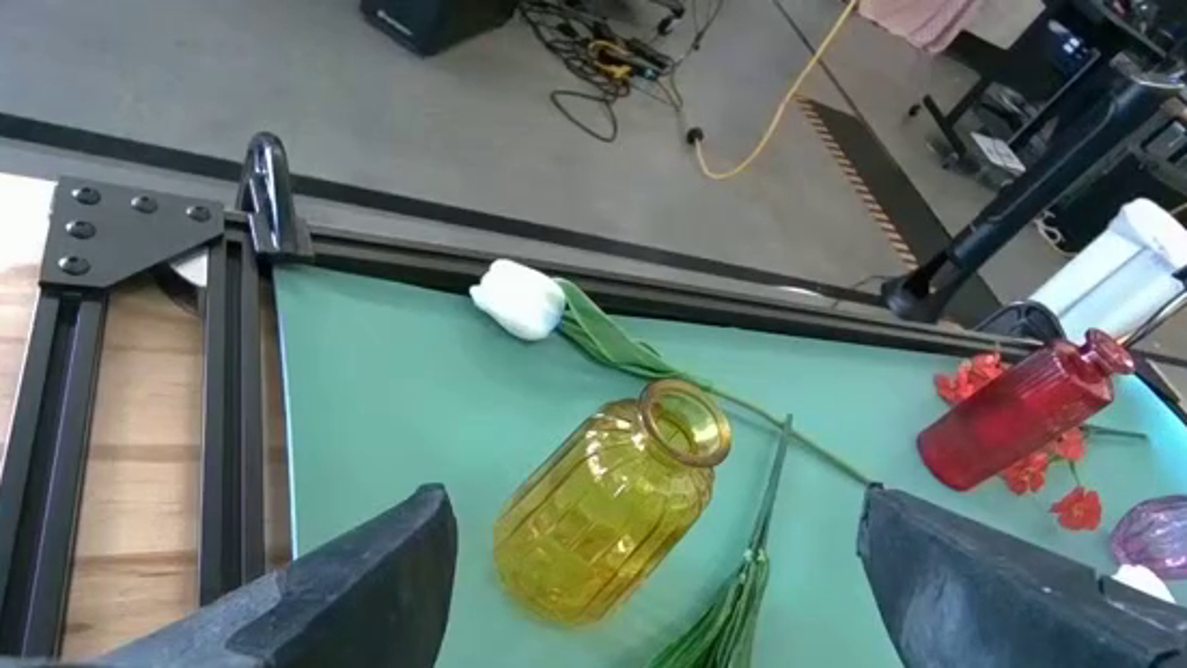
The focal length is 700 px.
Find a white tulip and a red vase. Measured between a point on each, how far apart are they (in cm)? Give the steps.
White tulip: pixel (518, 294), depth: about 36.0 cm
Red vase: pixel (1039, 399), depth: about 43.9 cm
Difference across the image: about 32.5 cm
Depth difference = 43.9 - 36.0 = 7.9 cm
Distance = sqrt(difference across the image^2 + depth difference^2) = sqrt(32.5^2 + 7.9^2) = 33.4 cm
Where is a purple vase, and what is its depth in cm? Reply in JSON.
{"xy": [1179, 531], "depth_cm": 51.0}
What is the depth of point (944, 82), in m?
4.802
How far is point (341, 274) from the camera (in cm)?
34.7
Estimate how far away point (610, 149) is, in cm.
231.9
